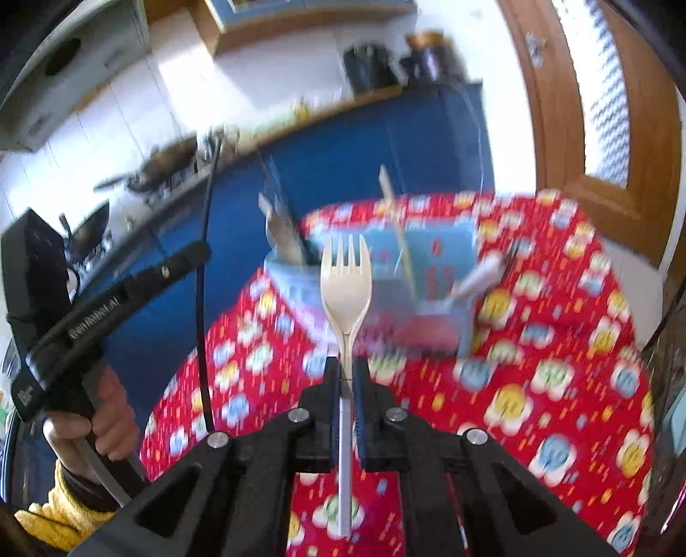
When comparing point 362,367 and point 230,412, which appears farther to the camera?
point 230,412

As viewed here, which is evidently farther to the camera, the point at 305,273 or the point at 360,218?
the point at 360,218

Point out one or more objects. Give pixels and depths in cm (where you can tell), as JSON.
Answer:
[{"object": "yellow sleeve", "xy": [64, 510]}, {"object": "cream plastic fork", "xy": [346, 274], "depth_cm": 12.8}, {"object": "light blue compartmented utensil holder", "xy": [433, 266], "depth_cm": 23.4}, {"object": "red flower-print cloth", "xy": [536, 386], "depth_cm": 16.8}]

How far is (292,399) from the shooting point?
256 mm

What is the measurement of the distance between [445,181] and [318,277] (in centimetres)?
114.9

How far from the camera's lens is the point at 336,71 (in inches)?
40.01

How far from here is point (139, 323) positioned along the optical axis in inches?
25.30

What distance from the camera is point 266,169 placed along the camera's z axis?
679 millimetres

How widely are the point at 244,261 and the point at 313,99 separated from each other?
92.3 centimetres

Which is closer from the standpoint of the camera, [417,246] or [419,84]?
[417,246]

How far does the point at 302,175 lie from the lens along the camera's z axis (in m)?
0.746

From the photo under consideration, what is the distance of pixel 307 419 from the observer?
7.5 cm

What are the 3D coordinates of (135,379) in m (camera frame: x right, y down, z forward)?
(-0.750, 0.295, 0.689)

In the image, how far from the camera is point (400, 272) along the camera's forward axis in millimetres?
177

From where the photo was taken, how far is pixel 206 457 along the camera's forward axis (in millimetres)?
55

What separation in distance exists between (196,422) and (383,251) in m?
0.304

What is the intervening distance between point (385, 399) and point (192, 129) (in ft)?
4.212

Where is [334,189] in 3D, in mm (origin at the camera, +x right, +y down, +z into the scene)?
(-33, -361, 827)
